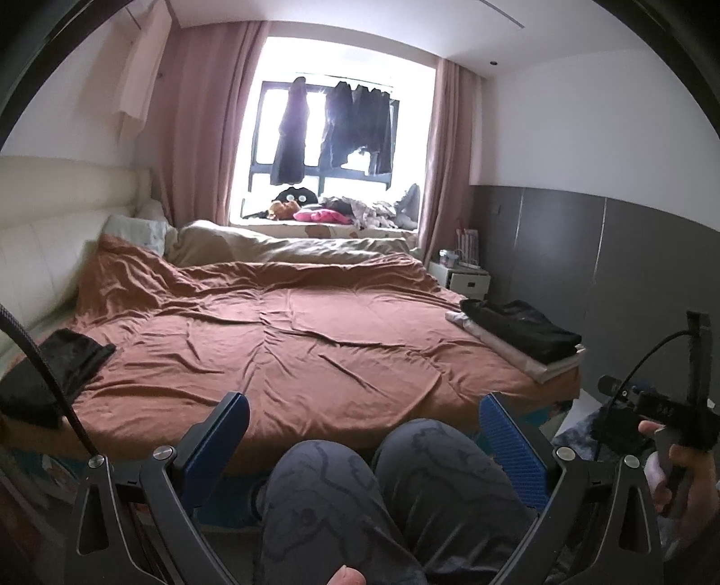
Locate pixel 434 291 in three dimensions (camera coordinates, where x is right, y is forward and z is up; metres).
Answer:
(0.339, 1.247, 0.088)

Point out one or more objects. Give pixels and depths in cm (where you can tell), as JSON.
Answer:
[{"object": "dark garment", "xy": [74, 358]}, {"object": "brown sheet", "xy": [288, 342], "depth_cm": 66.2}, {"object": "window", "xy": [333, 130]}]

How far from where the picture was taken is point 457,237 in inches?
82.36

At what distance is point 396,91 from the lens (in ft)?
6.807

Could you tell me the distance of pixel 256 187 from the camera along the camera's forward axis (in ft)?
7.597

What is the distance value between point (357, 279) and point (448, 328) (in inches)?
19.56

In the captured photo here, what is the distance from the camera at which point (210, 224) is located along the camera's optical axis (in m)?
1.290

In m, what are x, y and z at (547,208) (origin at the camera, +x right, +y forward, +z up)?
(1.248, 1.444, 0.685)

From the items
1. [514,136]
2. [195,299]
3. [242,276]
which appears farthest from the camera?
[514,136]

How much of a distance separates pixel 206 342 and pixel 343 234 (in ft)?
5.143

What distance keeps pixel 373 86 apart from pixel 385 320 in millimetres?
2478

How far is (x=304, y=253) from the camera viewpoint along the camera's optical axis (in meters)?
1.368

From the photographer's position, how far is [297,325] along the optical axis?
2.500ft

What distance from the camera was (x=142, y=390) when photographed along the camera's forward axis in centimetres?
38.1

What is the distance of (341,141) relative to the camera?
6.757 ft

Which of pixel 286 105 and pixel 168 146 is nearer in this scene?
pixel 168 146

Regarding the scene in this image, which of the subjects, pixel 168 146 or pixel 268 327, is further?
pixel 168 146

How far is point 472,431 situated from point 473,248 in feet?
6.023
